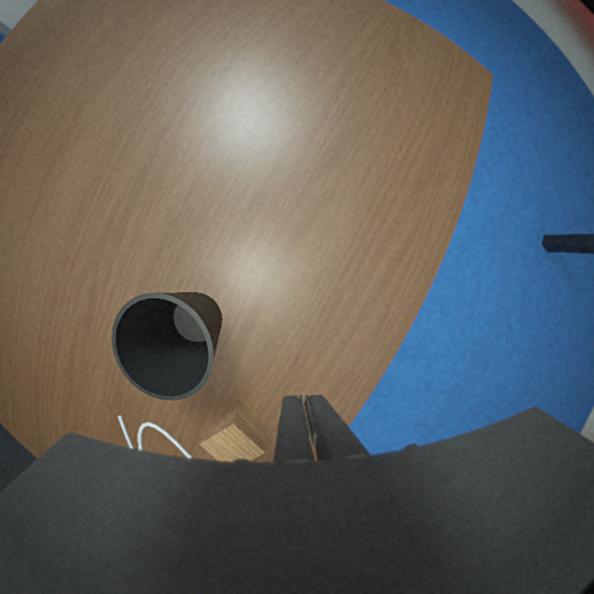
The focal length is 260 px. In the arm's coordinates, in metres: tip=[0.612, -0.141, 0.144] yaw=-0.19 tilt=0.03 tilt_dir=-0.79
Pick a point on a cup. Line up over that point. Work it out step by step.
Cup: at (167, 342)
Spot straight below the gripper: (284, 322)
Error right in the picture ≈ -0.098 m
Error up in the picture ≈ -0.010 m
Picture right, in the arm's axes = (cos(yaw), sin(yaw)) = (cos(-0.19), sin(-0.19)) = (0.982, -0.189)
Picture up, in the arm's axes = (-sin(yaw), cos(yaw)) = (0.189, 0.982)
Move = error right × picture right + error up × picture up = -0.098 × (0.982, -0.189) + (-0.010) × (0.189, 0.982) = (-0.098, 0.009) m
Target = tip + move = (0.612, -0.141) + (-0.098, 0.009) = (0.514, -0.132) m
Length of the move = √((-0.098)² + 0.009²) = 0.098 m
Lined up to begin with (within 0.02 m)? 0.098 ≥ 0.02, so no
